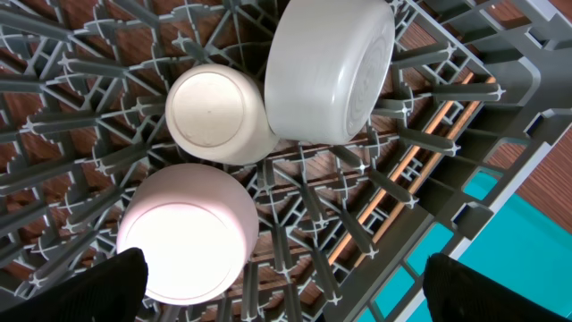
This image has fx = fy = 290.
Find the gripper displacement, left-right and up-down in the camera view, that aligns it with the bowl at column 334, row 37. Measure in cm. Right by 2.7 centimeters / up by 6.3 centimeters.
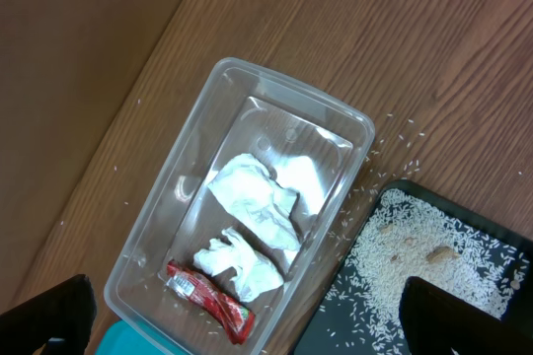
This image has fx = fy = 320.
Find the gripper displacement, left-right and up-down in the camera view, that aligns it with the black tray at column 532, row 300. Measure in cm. Right by 29.6 centimeters / down by 18.3 centimeters.
